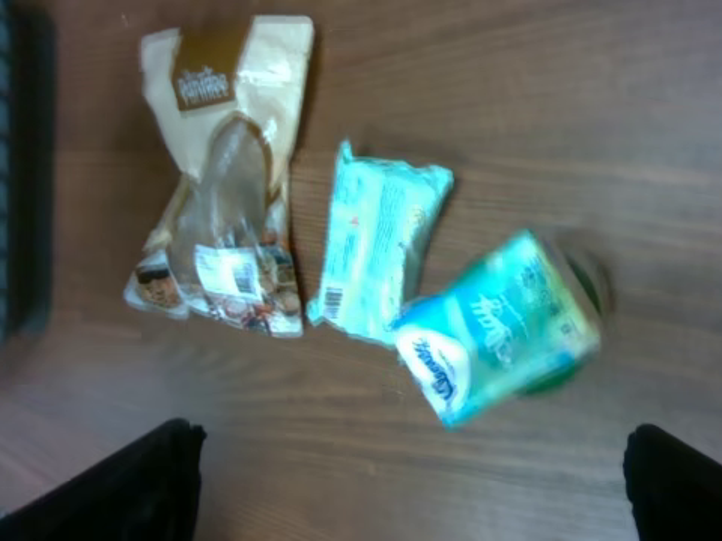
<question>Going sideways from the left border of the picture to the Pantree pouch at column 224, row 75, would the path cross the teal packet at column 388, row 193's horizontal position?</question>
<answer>No</answer>
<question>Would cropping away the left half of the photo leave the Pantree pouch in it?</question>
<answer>No</answer>
